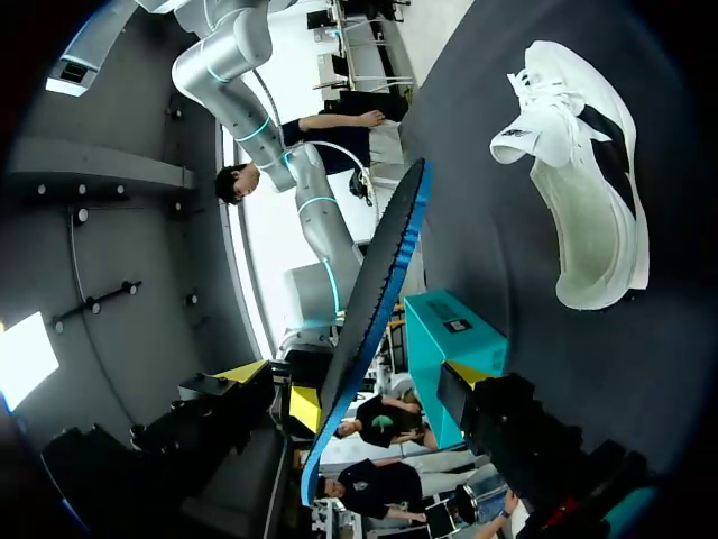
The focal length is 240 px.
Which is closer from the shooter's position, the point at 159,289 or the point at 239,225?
the point at 159,289

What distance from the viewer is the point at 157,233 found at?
2101 millimetres

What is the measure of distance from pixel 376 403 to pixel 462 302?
80.54 inches

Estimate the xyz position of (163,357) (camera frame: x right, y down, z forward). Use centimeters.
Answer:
(-225.8, 95.9, 194.3)

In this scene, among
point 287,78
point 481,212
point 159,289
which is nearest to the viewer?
point 481,212

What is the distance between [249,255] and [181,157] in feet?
6.14

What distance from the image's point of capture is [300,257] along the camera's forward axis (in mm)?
3216

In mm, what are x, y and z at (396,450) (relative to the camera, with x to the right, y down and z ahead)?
(484, 2160, 2306)

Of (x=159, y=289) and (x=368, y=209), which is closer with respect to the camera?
(x=159, y=289)

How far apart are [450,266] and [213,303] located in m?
3.22

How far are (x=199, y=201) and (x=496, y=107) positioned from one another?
3397mm

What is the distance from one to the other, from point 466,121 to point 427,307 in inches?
18.91

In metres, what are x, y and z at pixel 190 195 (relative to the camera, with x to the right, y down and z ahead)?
(-2.306, -1.093, 2.544)

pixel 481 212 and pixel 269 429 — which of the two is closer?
pixel 481 212

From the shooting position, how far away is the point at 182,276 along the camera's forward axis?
2538 millimetres

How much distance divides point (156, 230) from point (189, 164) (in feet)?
3.52

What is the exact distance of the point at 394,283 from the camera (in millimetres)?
86

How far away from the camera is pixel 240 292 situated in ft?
9.31

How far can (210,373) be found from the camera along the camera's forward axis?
273.6cm

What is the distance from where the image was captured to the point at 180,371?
7.103ft

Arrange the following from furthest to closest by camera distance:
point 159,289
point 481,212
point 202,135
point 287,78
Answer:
1. point 287,78
2. point 202,135
3. point 159,289
4. point 481,212

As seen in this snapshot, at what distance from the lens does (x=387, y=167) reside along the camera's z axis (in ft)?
9.70

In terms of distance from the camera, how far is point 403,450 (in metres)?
2.27
